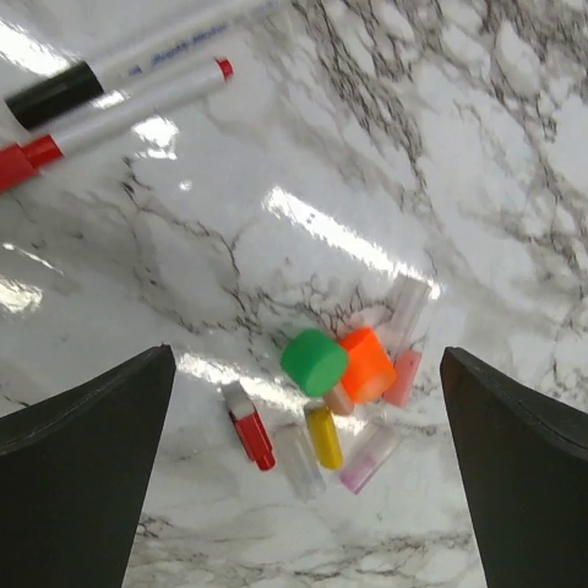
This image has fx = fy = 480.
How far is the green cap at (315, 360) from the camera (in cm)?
21.1
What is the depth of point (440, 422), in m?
0.283
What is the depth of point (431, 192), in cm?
24.4
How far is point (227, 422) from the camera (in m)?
0.229
